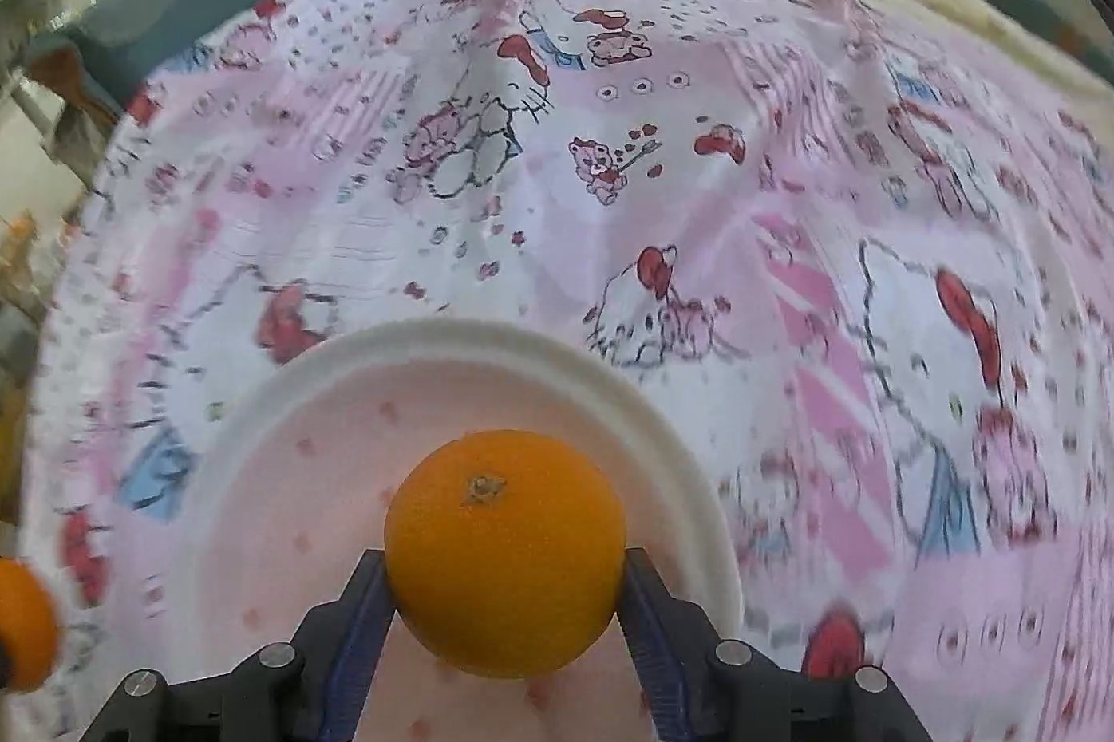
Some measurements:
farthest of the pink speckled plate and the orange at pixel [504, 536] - The pink speckled plate.
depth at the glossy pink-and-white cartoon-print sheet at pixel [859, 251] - 16.2 centimetres.
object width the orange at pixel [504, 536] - 5.3 centimetres.
